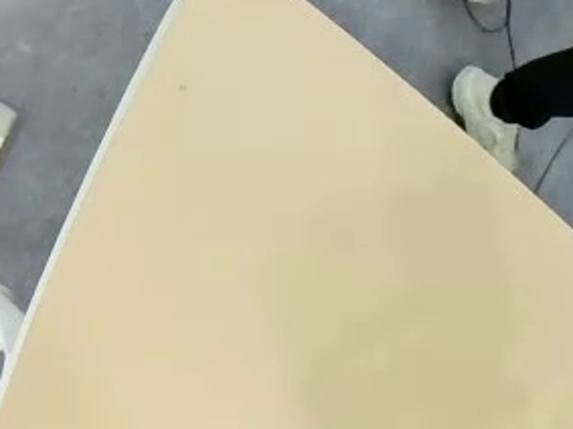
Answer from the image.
Operator: Roughly how much farther back than point 314,381 is point 501,276?
Robot: 10.3 centimeters.
Operator: i need the depth for point 126,116
Robot: Maybe 38.9 centimeters.
Operator: So how far away from us is point 227,122 in this picture?
Robot: Roughly 42.4 centimeters from the viewpoint.
Operator: Give me the depth of point 290,75.
Robot: It's roughly 44.6 centimeters from the lens.
Operator: Need depth of point 298,142 from the camera.
Robot: I'd estimate 45.6 centimeters.
